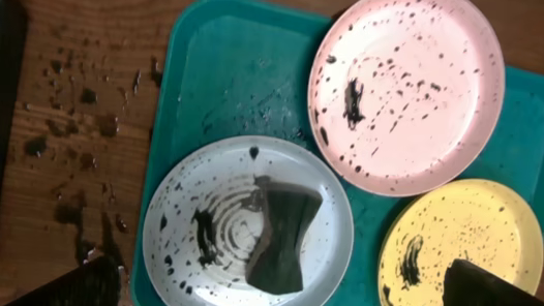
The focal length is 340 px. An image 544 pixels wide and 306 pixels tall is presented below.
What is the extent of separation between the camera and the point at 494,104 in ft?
1.00

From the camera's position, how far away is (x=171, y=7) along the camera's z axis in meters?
0.29

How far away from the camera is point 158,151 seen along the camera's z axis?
28.6 centimetres

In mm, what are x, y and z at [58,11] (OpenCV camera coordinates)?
(-174, -115, 279)

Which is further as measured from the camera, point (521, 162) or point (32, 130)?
point (521, 162)

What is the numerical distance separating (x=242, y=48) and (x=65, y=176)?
0.19 meters

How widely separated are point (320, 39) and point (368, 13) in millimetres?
47

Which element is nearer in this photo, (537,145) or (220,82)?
(220,82)

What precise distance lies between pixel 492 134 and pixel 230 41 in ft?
0.92

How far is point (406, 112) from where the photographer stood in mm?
312

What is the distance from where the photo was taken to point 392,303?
1.122 ft

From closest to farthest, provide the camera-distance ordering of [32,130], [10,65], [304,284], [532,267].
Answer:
[10,65] → [32,130] → [304,284] → [532,267]

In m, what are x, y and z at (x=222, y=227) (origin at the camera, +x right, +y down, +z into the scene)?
(-0.045, 0.069, 0.308)

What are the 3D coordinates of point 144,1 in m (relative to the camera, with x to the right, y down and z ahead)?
(-0.108, -0.128, 0.286)

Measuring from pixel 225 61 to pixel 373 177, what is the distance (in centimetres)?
17.5

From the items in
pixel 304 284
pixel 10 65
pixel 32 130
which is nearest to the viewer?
pixel 10 65

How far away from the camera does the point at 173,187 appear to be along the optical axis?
0.30m

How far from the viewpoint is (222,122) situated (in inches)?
11.85

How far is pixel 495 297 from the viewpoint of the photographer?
7.0 centimetres

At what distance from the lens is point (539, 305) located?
0.207 ft

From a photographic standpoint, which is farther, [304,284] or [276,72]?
[304,284]

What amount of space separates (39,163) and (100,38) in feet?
0.39

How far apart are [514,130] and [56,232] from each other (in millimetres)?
455
